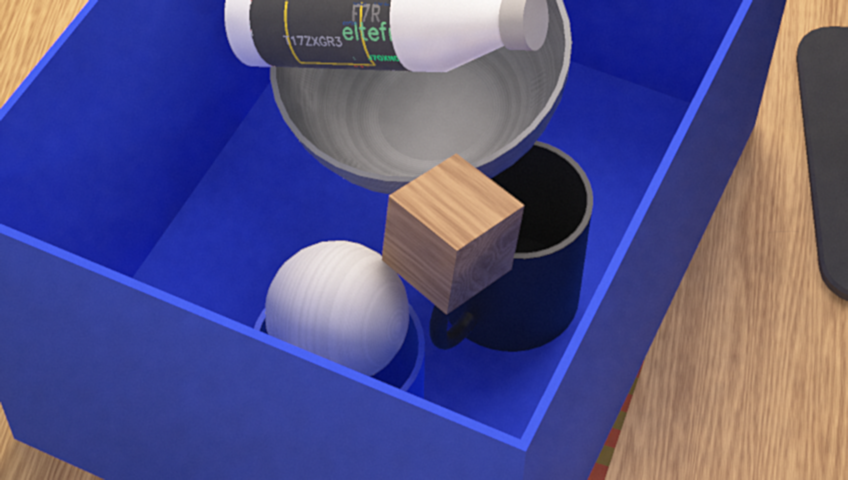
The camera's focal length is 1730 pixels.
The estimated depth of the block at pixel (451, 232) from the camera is 32.0in.
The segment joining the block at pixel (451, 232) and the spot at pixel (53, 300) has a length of 7.5in.
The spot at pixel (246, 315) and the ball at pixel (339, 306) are 7.6in apart.
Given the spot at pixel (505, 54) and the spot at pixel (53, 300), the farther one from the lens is the spot at pixel (505, 54).
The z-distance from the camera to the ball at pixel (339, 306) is 32.8in.
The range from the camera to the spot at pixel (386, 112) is 38.6in.
